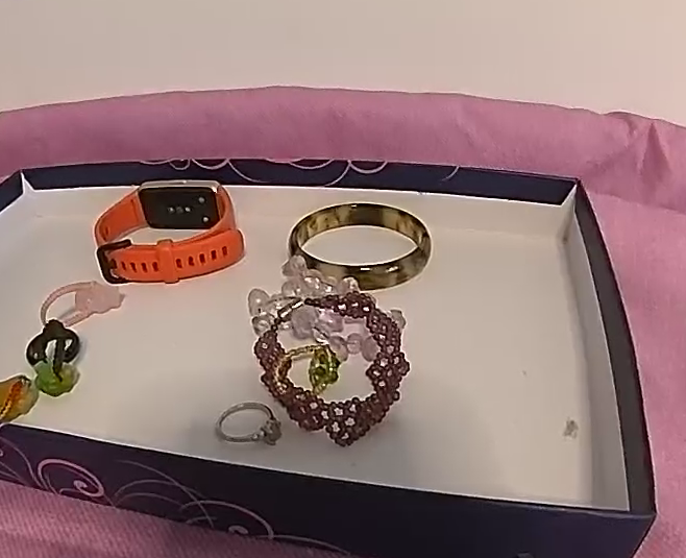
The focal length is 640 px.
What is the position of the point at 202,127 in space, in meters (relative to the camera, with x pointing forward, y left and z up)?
(0.377, 0.082, 0.094)

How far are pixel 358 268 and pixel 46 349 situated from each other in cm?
12.8

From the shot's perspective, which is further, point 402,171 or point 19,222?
point 19,222

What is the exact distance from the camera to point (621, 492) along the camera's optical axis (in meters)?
0.154

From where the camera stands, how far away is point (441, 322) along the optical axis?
0.240m

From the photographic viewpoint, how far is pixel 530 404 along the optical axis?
0.666ft

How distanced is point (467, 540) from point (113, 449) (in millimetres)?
92

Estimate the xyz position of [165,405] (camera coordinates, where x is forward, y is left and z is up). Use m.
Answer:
(0.206, 0.059, -0.042)

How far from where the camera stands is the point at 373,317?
22.2cm

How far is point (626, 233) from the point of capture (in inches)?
11.32

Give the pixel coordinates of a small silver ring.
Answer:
(248, 423)

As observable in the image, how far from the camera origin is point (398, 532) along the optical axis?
146 mm

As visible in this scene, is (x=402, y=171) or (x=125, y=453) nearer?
(x=125, y=453)

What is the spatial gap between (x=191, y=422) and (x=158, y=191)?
0.142 meters

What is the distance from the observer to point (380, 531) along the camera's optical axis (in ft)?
0.484

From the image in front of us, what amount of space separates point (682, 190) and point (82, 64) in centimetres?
37.8

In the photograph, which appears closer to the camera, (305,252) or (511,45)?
(305,252)

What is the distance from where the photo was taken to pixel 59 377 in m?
0.209
